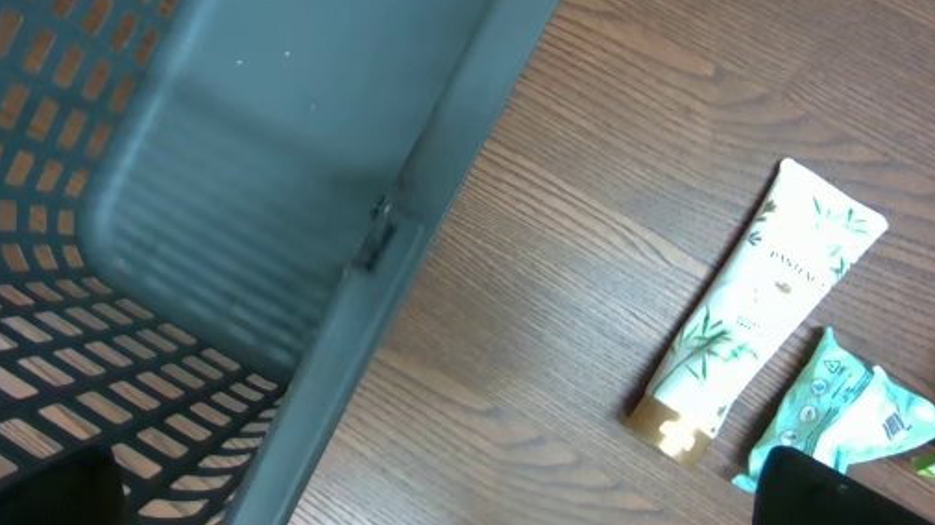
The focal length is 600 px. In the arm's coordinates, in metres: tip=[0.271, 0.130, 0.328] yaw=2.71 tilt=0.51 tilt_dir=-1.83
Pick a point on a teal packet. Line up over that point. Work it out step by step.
Teal packet: at (852, 416)
Going straight down, the gripper lands at: (473, 339)
Gap right in the image ≈ 0.235 m
Gap up in the image ≈ -0.042 m
Image right, in the arm's axes = (cos(yaw), sin(yaw)) = (cos(2.71), sin(2.71)) = (-0.908, 0.418)
Image up, in the arm's axes = (-sin(yaw), cos(yaw)) = (-0.418, -0.908)
Move = gap right × image right + gap up × image up = 0.235 × (-0.908, 0.418) + (-0.042) × (-0.418, -0.908) = (-0.196, 0.136) m
Goal = tip + move = (0.271, 0.130) + (-0.196, 0.136) = (0.075, 0.266) m
Length of the move = √((-0.196)² + 0.136²) = 0.239 m
Lined up before the move (within 0.02 m)? 0.239 ≥ 0.02, so no
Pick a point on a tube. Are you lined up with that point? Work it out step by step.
Tube: at (815, 230)
Going straight down, the gripper lands at: (473, 339)
Gap right in the image ≈ 0.224 m
Gap up in the image ≈ 0.076 m
Image right, in the arm's axes = (cos(yaw), sin(yaw)) = (cos(2.71), sin(2.71)) = (-0.908, 0.418)
Image up, in the arm's axes = (-sin(yaw), cos(yaw)) = (-0.418, -0.908)
Move = gap right × image right + gap up × image up = 0.224 × (-0.908, 0.418) + 0.076 × (-0.418, -0.908) = (-0.235, 0.025) m
Goal = tip + move = (0.271, 0.130) + (-0.235, 0.025) = (0.036, 0.155) m
Length of the move = √((-0.235)² + 0.025²) = 0.236 m
Lined up (within 0.02 m)? 0.236 ≥ 0.02, so no
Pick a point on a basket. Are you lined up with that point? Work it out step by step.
Basket: at (165, 117)
Going straight down, the gripper lands at: (473, 339)
Gap right in the image ≈ -0.240 m
Gap up in the image ≈ 0.167 m
Image right, in the arm's axes = (cos(yaw), sin(yaw)) = (cos(2.71), sin(2.71)) = (-0.908, 0.418)
Image up, in the arm's axes = (-sin(yaw), cos(yaw)) = (-0.418, -0.908)
Move = gap right × image right + gap up × image up = -0.240 × (-0.908, 0.418) + 0.167 × (-0.418, -0.908) = (0.148, -0.252) m
Goal = tip + move = (0.271, 0.130) + (0.148, -0.252) = (0.419, -0.122) m
Length of the move = √(0.148² + (-0.252)²) = 0.292 m
Lined up (within 0.02 m)? 0.292 ≥ 0.02, so no
